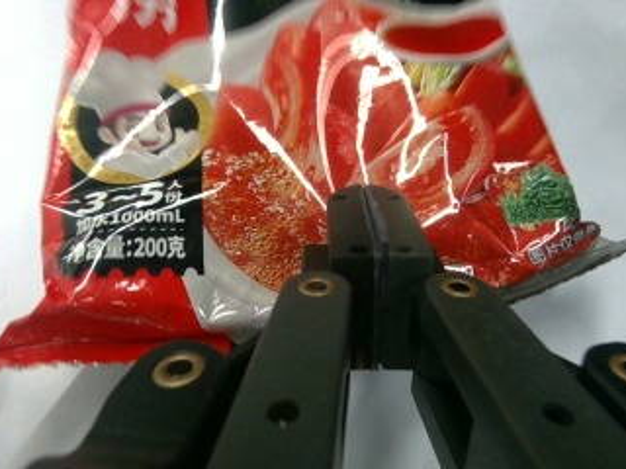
Which one's nearer, the spot at pixel (572, 317) or the spot at pixel (540, 264)?
Answer:
The spot at pixel (540, 264).
Am I right that the spot at pixel (38, 430) is closer to the camera than the spot at pixel (32, 114), or not?
Answer:
Yep.
What's the depth to the spot at pixel (470, 126)?
Answer:
105 millimetres.
I need to know if the spot at pixel (177, 161) is closer than 200 millimetres to the camera.
Answer:
Yep.
